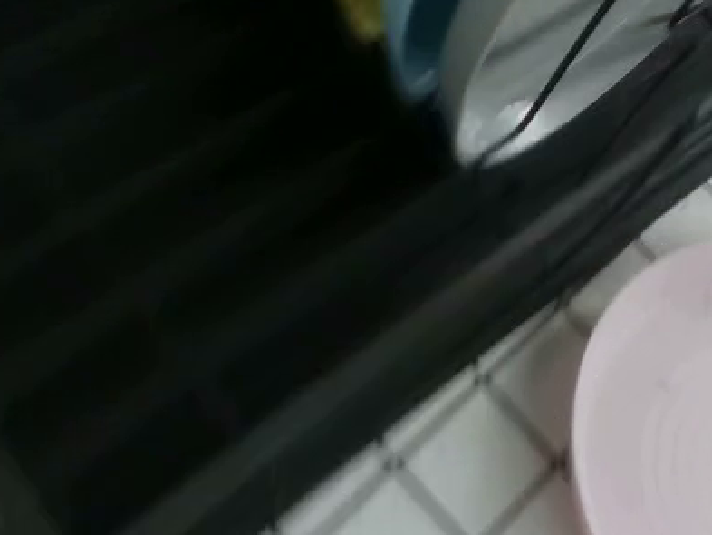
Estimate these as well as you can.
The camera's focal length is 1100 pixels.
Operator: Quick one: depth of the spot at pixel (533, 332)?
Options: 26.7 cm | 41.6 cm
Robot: 41.6 cm
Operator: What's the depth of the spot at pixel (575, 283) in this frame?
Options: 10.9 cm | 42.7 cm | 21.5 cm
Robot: 42.7 cm
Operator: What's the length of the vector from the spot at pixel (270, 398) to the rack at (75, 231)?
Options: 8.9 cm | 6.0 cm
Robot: 8.9 cm
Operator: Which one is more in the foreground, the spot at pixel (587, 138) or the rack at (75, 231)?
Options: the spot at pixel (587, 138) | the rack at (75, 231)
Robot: the rack at (75, 231)
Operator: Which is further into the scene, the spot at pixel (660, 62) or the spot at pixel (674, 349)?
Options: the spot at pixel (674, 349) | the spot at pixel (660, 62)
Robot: the spot at pixel (660, 62)
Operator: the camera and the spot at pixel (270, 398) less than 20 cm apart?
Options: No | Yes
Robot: No
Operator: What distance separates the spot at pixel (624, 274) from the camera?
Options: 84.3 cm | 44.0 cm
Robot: 44.0 cm
